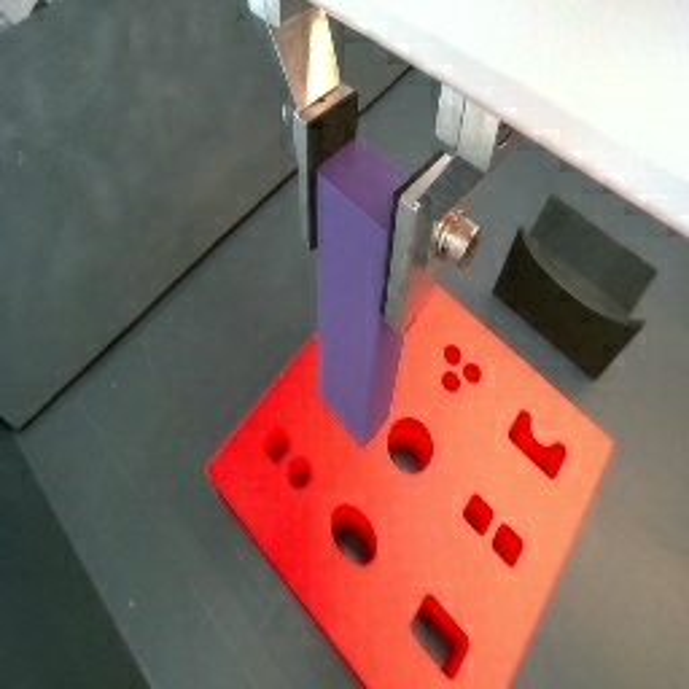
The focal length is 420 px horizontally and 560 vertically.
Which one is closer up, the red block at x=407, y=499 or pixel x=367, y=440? pixel x=367, y=440
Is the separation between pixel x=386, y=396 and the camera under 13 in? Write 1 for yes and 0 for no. 1
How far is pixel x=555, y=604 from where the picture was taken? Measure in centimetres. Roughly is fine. 33 cm
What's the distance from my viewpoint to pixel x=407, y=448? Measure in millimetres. 370 mm
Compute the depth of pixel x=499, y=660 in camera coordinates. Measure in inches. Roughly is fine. 11 in
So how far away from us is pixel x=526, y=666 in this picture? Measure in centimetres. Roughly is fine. 31 cm
